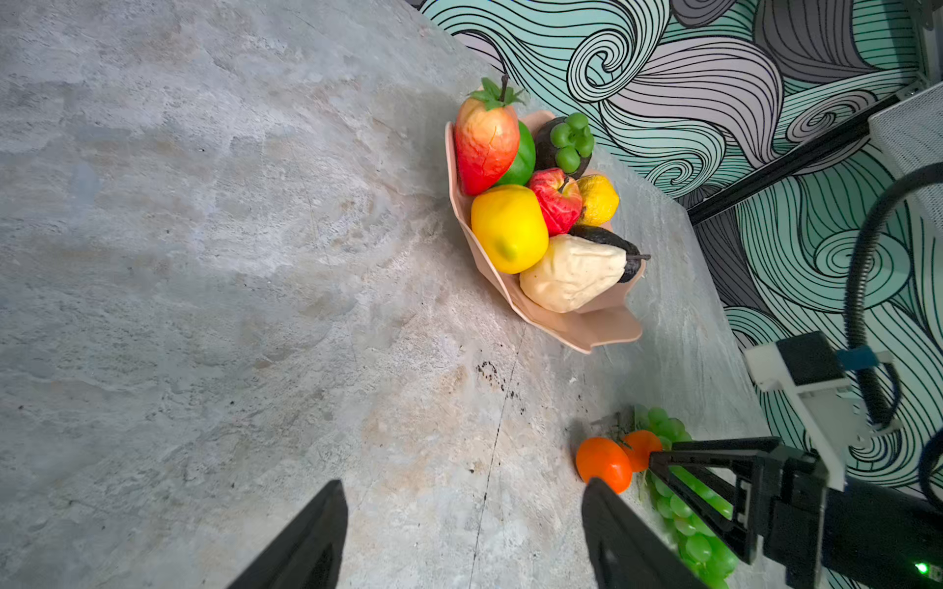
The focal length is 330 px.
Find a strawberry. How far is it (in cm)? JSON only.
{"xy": [486, 121], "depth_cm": 23.3}
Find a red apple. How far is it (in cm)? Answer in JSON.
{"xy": [555, 189], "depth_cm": 31.0}
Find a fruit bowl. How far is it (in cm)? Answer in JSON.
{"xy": [600, 324], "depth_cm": 31.6}
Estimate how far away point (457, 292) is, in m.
0.29
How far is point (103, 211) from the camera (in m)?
0.17
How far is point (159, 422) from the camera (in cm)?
15.4
